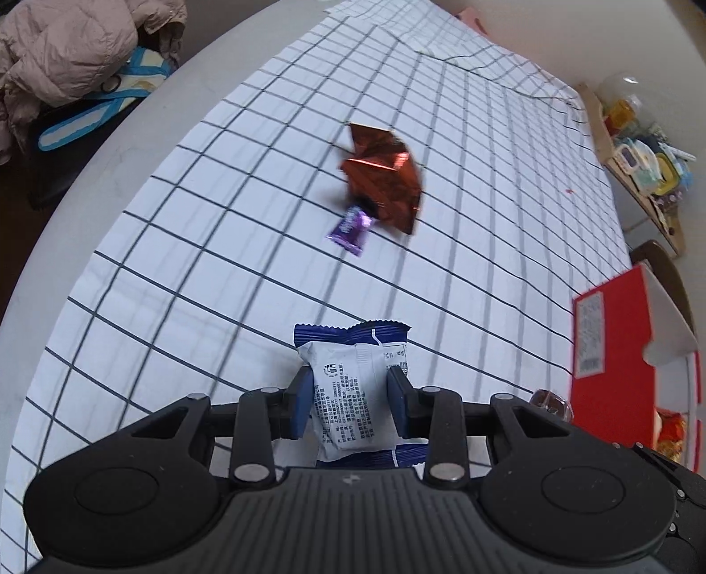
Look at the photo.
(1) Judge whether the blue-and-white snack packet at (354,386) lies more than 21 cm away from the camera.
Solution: no
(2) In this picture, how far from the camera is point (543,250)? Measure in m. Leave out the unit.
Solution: 0.370
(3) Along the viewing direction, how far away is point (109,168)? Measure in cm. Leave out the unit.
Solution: 21.1
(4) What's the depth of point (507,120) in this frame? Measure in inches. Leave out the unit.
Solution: 19.4
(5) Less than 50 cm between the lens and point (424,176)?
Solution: yes
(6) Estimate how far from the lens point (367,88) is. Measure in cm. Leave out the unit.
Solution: 36.8
